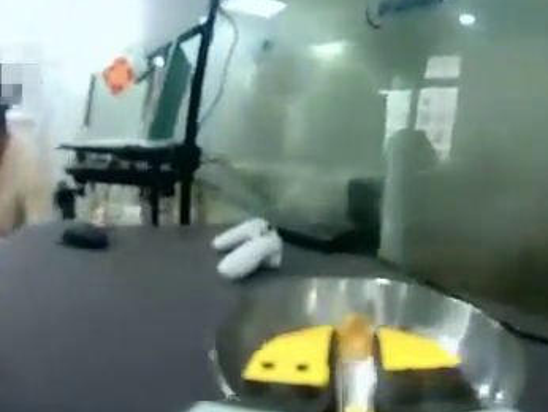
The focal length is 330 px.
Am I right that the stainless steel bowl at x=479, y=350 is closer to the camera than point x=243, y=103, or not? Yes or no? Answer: yes
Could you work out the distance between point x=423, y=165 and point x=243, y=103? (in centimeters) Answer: 78.2 centimeters
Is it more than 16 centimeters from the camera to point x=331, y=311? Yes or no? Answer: yes
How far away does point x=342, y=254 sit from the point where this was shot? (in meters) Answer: 0.640 meters
